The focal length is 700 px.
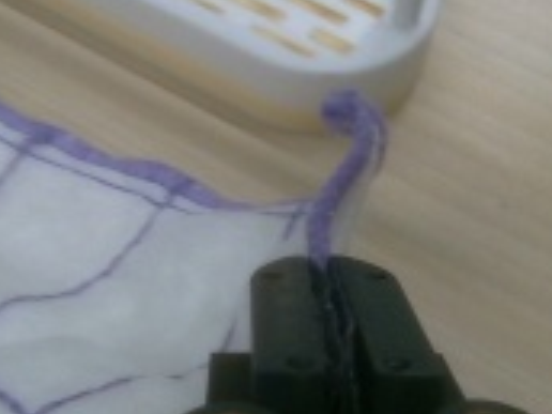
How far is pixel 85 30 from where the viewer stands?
224 mm

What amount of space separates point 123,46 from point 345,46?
0.222ft

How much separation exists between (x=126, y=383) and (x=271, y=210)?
61 mm

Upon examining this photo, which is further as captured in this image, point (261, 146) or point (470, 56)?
point (470, 56)

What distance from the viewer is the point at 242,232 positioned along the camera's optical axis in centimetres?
18.5

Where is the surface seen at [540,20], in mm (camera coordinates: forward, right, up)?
(233, 85, 59)

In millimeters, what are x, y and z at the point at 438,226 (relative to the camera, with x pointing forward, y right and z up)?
(191, 44, -6)

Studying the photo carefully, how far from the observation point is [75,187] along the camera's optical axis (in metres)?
0.193

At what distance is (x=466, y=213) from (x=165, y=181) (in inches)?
3.29

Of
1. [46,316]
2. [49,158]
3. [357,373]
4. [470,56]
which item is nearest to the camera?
[357,373]

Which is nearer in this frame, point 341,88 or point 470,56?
point 341,88

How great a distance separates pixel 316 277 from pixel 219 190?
3.59 inches

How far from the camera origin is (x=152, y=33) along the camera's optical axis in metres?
0.205

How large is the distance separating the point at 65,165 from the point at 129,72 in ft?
0.124

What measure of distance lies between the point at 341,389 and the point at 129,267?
106mm

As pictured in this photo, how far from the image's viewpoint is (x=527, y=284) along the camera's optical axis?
7.20 inches

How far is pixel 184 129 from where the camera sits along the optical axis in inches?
8.06

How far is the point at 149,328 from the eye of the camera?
0.172 meters

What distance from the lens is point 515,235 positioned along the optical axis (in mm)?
191

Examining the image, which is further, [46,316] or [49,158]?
[49,158]

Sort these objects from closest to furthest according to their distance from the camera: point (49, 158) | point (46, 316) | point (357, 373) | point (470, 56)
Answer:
point (357, 373) < point (46, 316) < point (49, 158) < point (470, 56)

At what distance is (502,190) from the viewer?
0.198m

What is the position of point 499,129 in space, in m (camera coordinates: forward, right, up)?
(0.209, 0.065, 0.022)
